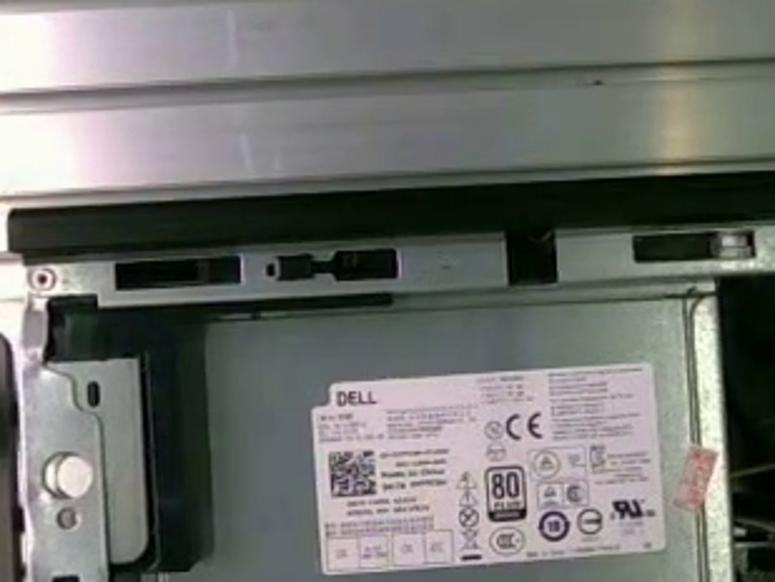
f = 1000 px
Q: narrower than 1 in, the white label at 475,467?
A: No.
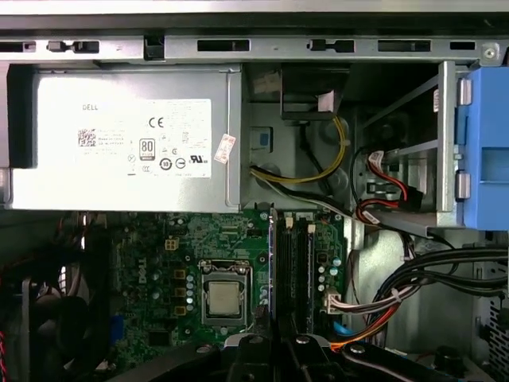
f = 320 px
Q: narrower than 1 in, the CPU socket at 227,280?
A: No.
